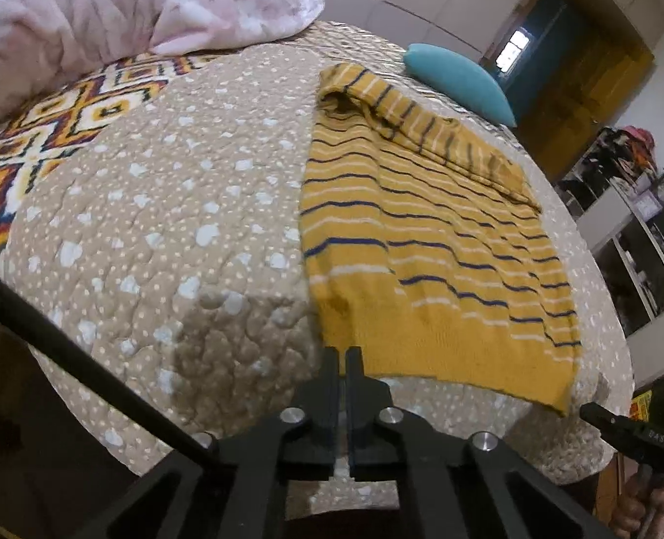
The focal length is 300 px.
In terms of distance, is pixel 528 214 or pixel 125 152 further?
pixel 528 214

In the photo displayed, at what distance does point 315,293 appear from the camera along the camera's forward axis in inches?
7.12

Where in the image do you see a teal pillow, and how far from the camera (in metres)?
[460,79], 0.720 metres

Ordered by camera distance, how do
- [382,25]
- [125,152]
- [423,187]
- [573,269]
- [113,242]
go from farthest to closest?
[382,25], [573,269], [423,187], [125,152], [113,242]

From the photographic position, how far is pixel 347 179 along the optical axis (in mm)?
245

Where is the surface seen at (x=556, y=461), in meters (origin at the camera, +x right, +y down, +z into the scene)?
(0.213, 0.183, 0.181)

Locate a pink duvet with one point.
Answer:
[119,3]

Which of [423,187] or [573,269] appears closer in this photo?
[423,187]

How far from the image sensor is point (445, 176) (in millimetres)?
355

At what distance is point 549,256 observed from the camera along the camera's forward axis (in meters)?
0.320

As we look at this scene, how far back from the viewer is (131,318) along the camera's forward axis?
140 millimetres

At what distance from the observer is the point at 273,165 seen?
255 mm

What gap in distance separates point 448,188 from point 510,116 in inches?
27.96

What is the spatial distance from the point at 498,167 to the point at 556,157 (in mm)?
2550

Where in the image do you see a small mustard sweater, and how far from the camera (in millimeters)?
(426, 247), 238 millimeters

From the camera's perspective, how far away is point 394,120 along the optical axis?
0.357m

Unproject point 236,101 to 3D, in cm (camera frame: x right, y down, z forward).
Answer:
(-11.7, -20.2, 30.8)

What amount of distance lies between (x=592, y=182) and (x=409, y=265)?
2.459m

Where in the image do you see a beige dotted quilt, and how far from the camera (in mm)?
[163, 223], 170 mm

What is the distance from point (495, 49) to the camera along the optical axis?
1566mm

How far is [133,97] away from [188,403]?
350 mm
